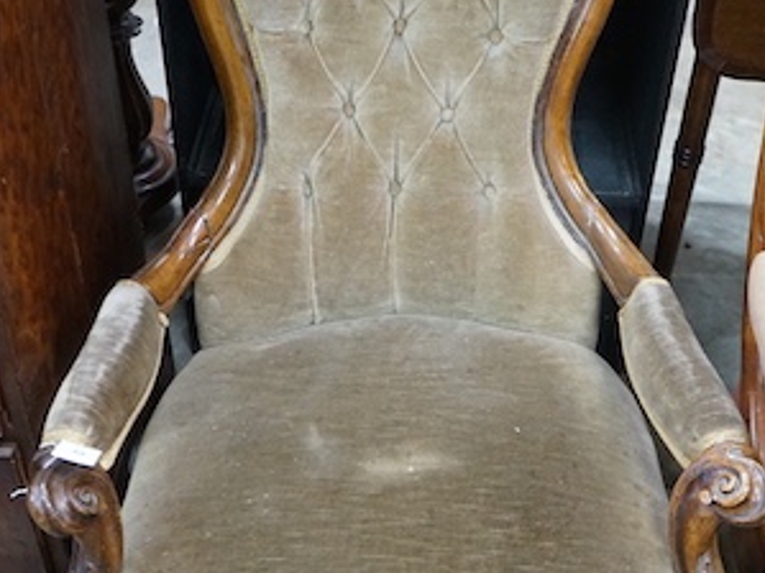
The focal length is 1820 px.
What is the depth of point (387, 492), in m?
1.714
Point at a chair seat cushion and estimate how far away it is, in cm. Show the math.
Location: (400, 558)
Edges: (129, 558), (666, 558)
Apparent span = 666 - 129 = 537 px
True span ~ 49.0 cm
Distance from the camera = focal length * true span / apparent span = 1820 * 49.0 / 537 = 166.1 cm
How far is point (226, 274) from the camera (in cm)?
189.9
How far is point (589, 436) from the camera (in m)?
1.779
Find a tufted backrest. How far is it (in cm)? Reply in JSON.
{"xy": [405, 8], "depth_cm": 184.6}
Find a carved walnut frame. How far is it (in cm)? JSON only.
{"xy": [193, 244], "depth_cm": 187.1}
